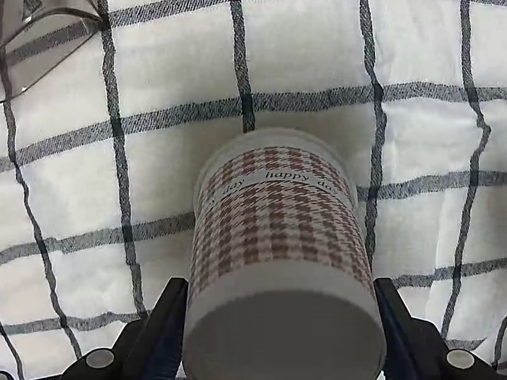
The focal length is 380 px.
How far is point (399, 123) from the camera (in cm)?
16.6
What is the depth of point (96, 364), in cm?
7.6
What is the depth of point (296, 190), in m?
0.12
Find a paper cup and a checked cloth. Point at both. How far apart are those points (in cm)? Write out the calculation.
Paper cup: at (285, 339), depth ≈ 8.9 cm
Checked cloth: at (480, 50), depth ≈ 15.7 cm
Gap in the image plane ≈ 14.3 cm
Depth gap = 15.7 − 8.9 = 6.8 cm
Straight-line distance = √(gap in the image plane² + depth gap²) = √(14.3² + 6.8²) = 15.8 cm
